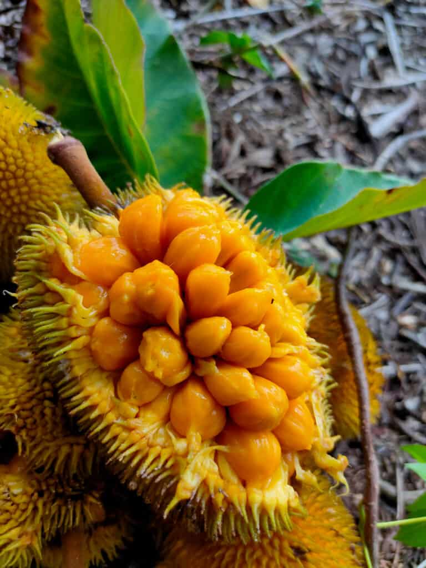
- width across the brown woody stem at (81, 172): 0.4 inches
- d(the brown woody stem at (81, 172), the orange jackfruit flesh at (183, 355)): 3.3 inches
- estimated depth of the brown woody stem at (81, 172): 12.4 inches
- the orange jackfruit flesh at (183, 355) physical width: 3.7 inches
